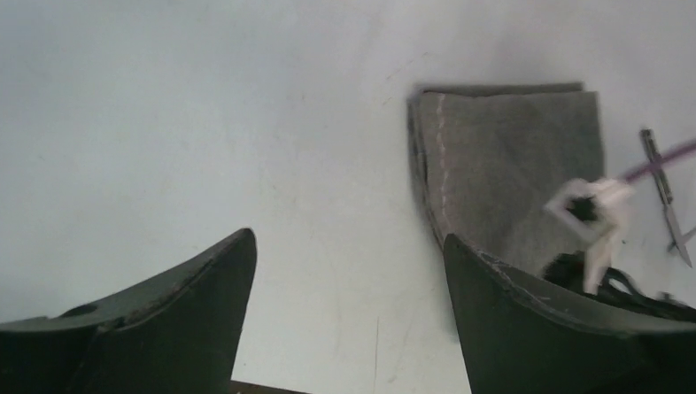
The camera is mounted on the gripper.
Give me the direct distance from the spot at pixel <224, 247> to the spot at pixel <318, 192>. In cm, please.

18.2cm.

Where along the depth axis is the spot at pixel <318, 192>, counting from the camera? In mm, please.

304mm.

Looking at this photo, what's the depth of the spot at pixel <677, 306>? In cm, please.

23.9cm.

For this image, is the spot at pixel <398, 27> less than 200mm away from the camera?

No.

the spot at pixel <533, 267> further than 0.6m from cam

No.

